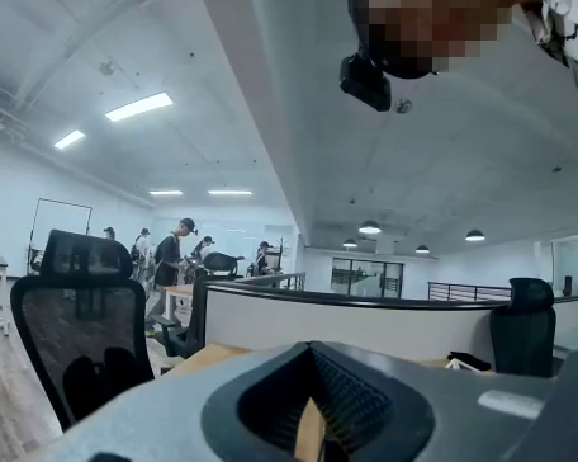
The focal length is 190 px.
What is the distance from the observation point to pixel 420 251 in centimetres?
570.8

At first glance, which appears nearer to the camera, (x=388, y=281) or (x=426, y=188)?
(x=426, y=188)

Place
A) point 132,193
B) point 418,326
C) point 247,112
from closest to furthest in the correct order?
point 418,326 < point 247,112 < point 132,193

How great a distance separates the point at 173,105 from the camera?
2840 mm

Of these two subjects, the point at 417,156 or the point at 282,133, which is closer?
the point at 282,133

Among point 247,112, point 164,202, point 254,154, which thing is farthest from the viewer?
point 164,202

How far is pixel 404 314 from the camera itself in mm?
684

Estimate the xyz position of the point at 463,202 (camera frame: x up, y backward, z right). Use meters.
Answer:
(0.966, -4.354, 5.090)

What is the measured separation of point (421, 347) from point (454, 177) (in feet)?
15.56

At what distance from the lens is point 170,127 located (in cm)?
339.9

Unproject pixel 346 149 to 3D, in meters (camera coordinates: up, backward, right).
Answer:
(1.685, -3.659, 1.147)

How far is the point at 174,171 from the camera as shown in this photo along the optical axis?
209.56 inches

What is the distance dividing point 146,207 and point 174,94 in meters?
4.60

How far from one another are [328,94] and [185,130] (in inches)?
113.68

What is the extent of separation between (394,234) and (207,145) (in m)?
6.14

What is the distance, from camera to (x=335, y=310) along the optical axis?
2.360ft

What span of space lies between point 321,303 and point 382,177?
4558 millimetres

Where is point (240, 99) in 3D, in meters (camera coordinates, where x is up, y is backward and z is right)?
(2.135, -2.789, -0.808)

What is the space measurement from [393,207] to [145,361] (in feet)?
22.13

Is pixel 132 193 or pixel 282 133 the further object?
pixel 132 193

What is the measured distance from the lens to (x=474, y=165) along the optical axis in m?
2.94

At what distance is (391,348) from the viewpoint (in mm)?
667

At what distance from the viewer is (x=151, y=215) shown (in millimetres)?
5987
